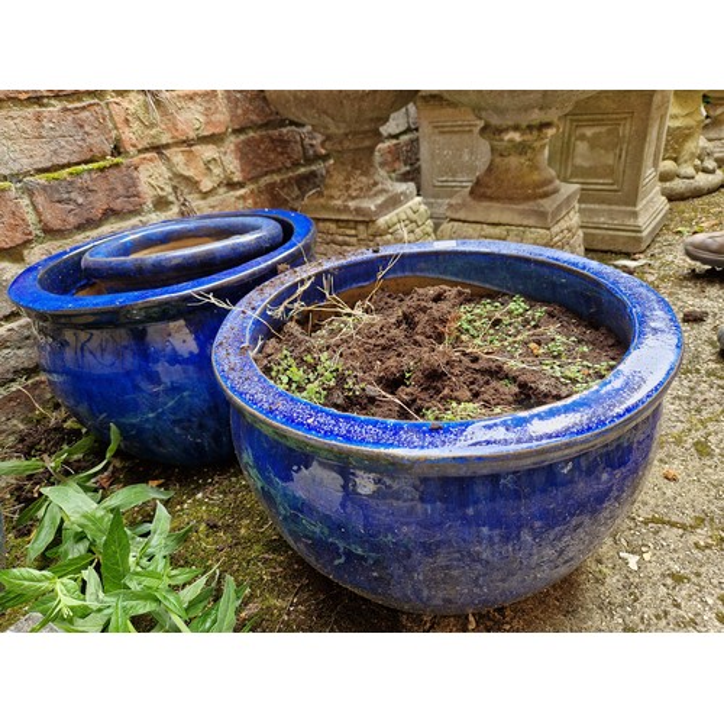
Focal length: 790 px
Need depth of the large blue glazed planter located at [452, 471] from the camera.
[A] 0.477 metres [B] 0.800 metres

B

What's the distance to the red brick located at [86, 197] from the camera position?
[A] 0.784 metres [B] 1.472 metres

B

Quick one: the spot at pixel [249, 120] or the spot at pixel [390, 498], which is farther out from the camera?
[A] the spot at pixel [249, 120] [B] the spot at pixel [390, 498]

A

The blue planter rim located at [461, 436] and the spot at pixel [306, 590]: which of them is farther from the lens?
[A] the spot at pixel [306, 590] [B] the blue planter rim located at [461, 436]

A

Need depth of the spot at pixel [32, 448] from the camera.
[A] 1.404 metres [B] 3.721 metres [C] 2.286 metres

A

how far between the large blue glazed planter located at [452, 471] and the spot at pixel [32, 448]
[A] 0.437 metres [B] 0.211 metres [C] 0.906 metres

C

